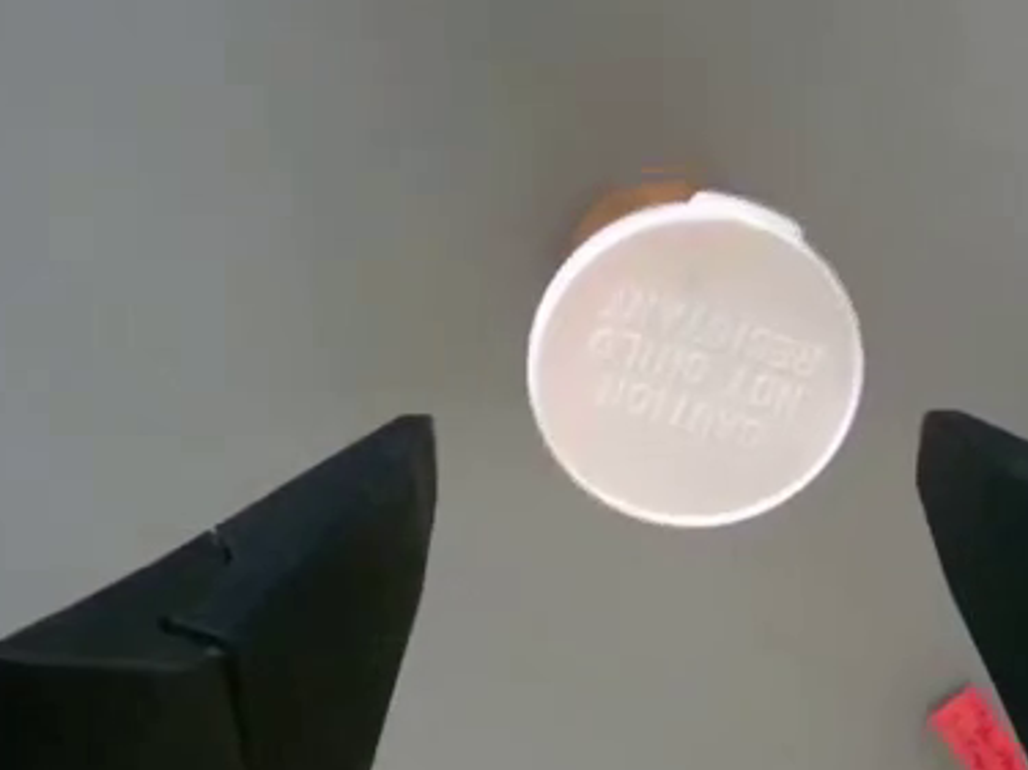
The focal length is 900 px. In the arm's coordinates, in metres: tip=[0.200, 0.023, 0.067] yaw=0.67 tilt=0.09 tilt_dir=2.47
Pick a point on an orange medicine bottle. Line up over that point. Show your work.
Orange medicine bottle: at (694, 371)
Going straight down, the gripper lands at: (697, 427)
Offset right in the image ≈ 0.000 m
Offset up in the image ≈ 0.008 m
Image right, in the arm's axes = (cos(yaw), sin(yaw)) = (cos(0.67), sin(0.67)) = (0.784, 0.621)
Image up, in the arm's axes = (-sin(yaw), cos(yaw)) = (-0.621, 0.784)
Move = offset right × image right + offset up × image up = 0.000 × (0.784, 0.621) + 0.008 × (-0.621, 0.784) = (-0.005, 0.006) m
Goal = tip + move = (0.200, 0.023) + (-0.005, 0.006) = (0.195, 0.029) m
Length of the move = √((-0.005)² + 0.006²) = 0.008 m
Lined up before the move (within 0.02 m)? 0.008 < 0.02, so yes
